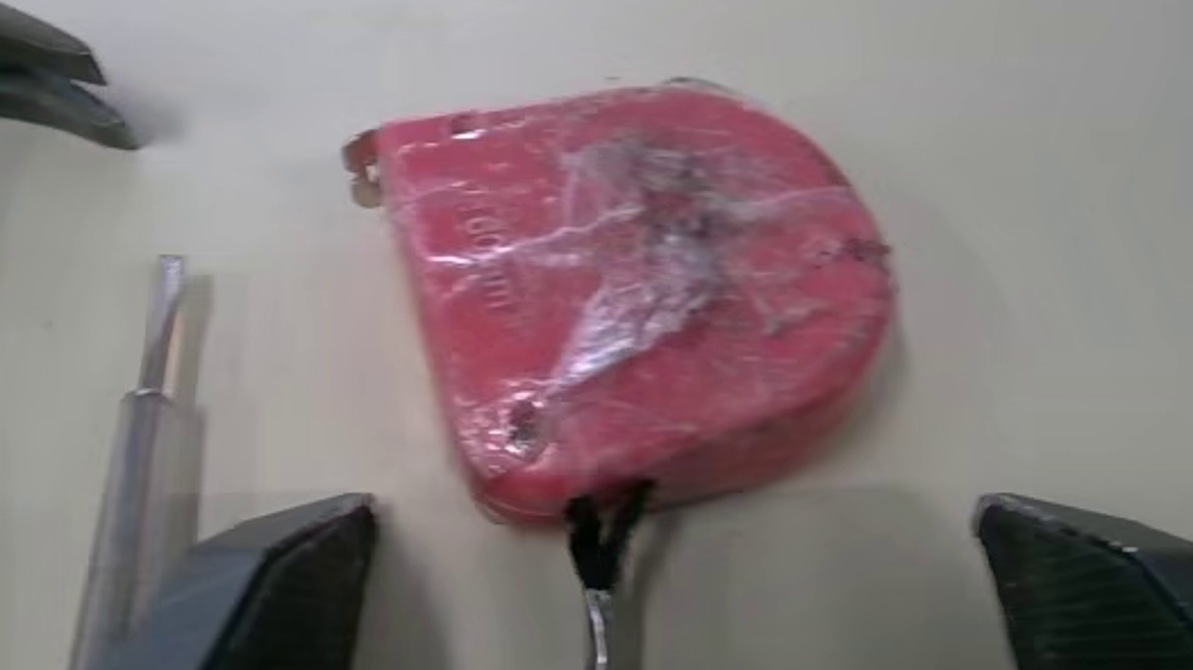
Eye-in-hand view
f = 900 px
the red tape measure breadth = 0.058 m
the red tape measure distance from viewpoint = 0.102 m
